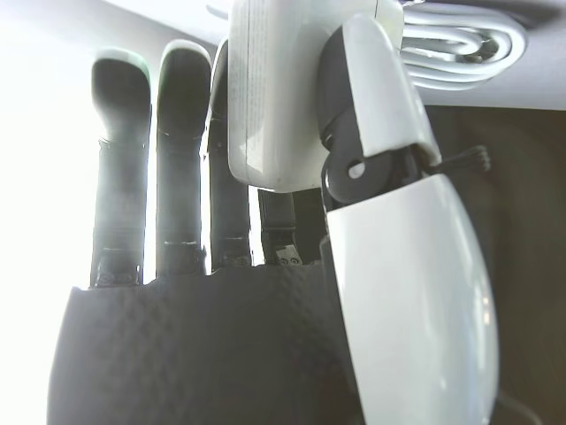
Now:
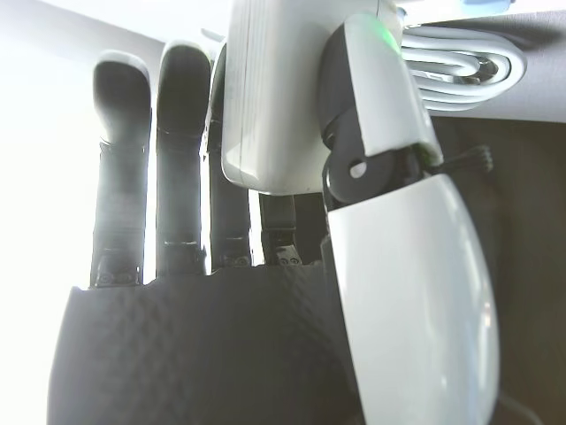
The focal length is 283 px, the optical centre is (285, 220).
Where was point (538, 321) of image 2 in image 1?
[533, 307]
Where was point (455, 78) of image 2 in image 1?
[456, 57]
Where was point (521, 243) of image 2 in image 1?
[518, 230]
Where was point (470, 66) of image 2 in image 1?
[472, 43]
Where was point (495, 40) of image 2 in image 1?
[497, 16]
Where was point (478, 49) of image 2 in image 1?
[481, 25]
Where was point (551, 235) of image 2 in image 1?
[548, 222]
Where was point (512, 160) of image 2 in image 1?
[511, 148]
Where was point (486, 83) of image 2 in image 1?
[487, 62]
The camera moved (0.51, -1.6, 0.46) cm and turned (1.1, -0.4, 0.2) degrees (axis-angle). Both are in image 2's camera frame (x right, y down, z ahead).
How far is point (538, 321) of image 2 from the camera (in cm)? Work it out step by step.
Match in image 1: (533, 307)
Lens distortion: too large to triangulate
Depth ≈ 51.4 cm
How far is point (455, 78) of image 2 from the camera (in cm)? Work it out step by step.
Match in image 1: (456, 57)
Lens distortion: too large to triangulate
Depth ≈ 21.6 cm
